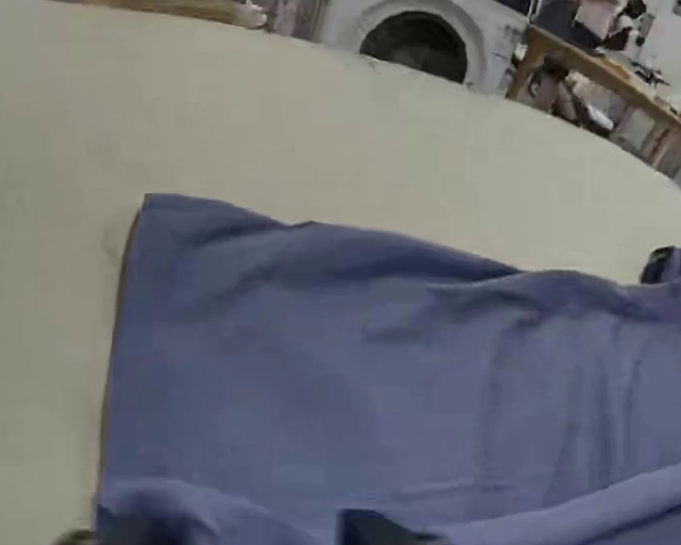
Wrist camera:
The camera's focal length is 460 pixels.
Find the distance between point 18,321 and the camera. 16.4 centimeters.
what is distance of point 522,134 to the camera 71.9 centimeters.
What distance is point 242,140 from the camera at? 35.5 centimeters.
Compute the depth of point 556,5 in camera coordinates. 173.5 centimeters.
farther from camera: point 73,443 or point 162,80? Point 162,80.
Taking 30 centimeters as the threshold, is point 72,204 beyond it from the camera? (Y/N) N.
